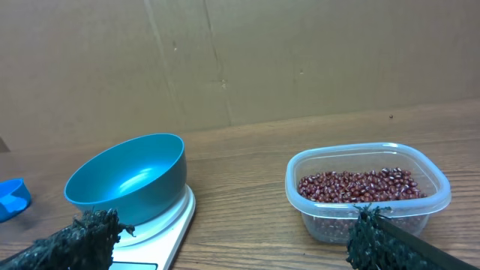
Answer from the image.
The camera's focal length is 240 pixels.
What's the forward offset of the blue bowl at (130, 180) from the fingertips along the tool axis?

265 millimeters

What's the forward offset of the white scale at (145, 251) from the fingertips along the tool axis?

140 millimeters

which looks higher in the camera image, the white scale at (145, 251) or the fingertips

the fingertips

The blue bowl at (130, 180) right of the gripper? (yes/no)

no

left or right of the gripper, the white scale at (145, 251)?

left

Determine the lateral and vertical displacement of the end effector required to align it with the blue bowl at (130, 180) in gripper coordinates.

left by 181 millimeters; down by 169 millimeters

